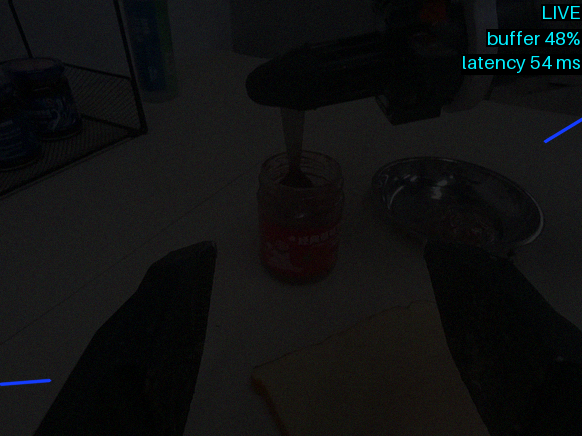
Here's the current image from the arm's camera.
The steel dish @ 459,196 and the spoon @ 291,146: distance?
About 19.5 cm, straight-line.

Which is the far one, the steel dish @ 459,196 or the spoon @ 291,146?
Looks like the steel dish.

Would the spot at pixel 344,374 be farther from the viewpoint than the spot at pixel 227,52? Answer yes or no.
no

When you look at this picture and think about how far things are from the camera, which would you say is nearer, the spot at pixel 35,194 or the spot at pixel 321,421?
The spot at pixel 321,421, by the look of it.

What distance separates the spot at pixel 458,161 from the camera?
Close to 34.8 cm.

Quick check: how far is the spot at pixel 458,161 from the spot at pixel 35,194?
About 40.5 cm, straight-line.

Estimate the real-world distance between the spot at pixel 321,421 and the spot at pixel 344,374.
The distance is about 2.7 cm.

